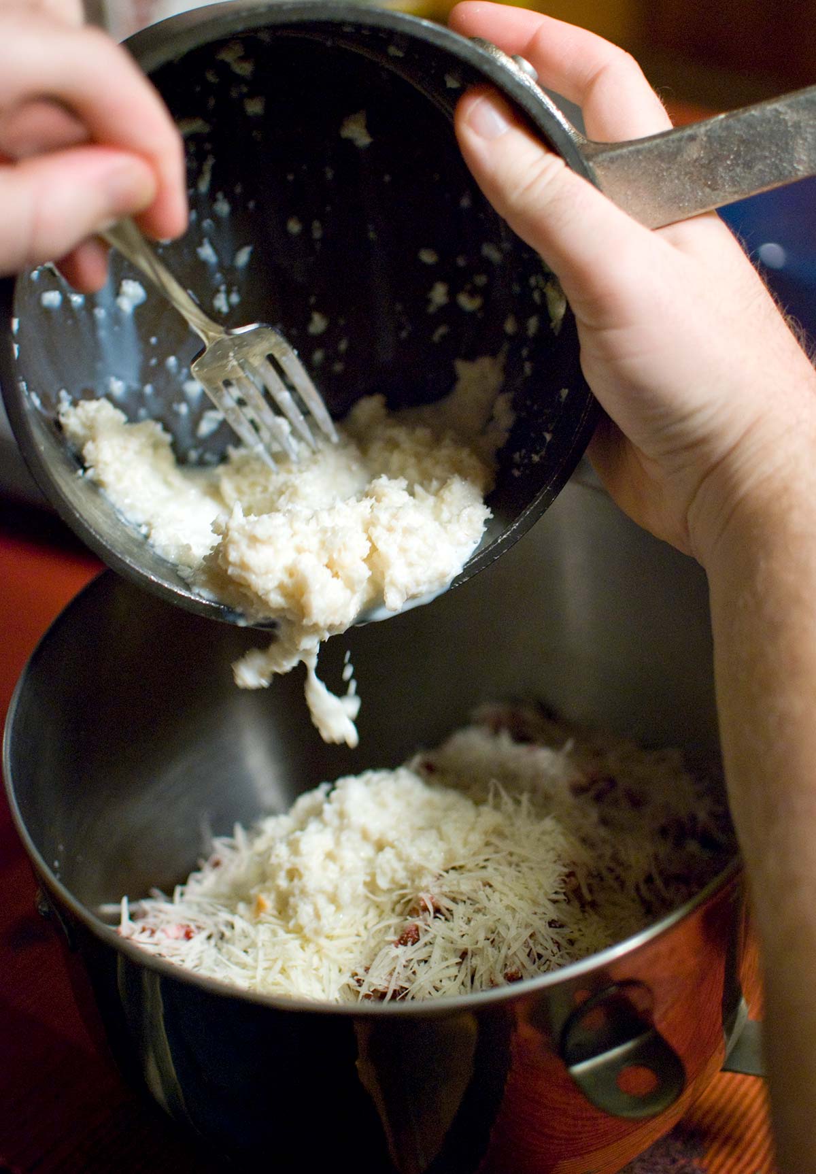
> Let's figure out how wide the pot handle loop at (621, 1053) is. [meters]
0.036 m
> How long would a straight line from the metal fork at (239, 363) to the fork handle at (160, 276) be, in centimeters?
6.4 cm
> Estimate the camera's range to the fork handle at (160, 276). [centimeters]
35.4 cm
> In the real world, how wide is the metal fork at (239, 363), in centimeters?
3.0 cm
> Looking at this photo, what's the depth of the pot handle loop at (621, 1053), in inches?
13.7 in
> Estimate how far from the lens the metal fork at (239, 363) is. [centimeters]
41.5 cm
